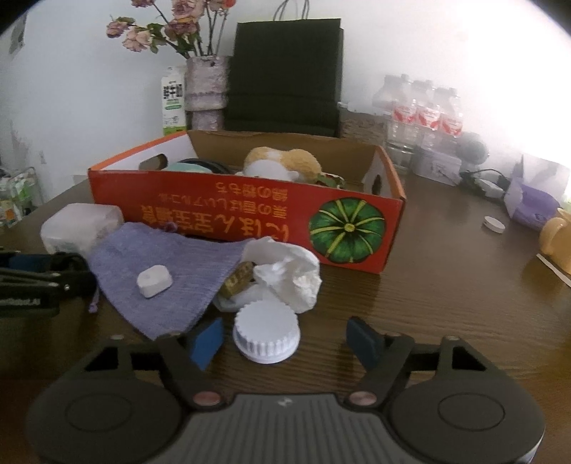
> Estimate depth: the spot at (261, 88). Give it in centimeters. Round it. Answer in JSON.
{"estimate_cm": 51}
> What's the depth of the spot at (140, 322) in this frame (centimeters)? Round it. Answer in JSON.
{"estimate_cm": 16}
> Which is the more faraway one, the spot at (197, 54) or the spot at (371, 265)? Answer in JSON.
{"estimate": "spot at (197, 54)"}
> the depth at the spot at (84, 347) (centimeters)? Round it. Answer in JSON.
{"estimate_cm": 14}
> Tell me how far into the scene the spot at (261, 279) sits, measured from the camera. Give it in centimeters. Round it. Answer in JSON.
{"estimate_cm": 16}
> The spot at (261, 279) to the spot at (197, 54), how far (centimeters)? Round it. Answer in JSON.
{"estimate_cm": 65}
> Give me the range from the camera to the spot at (146, 196). Give it in centimeters. Round it. Answer in JSON.
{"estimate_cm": 23}
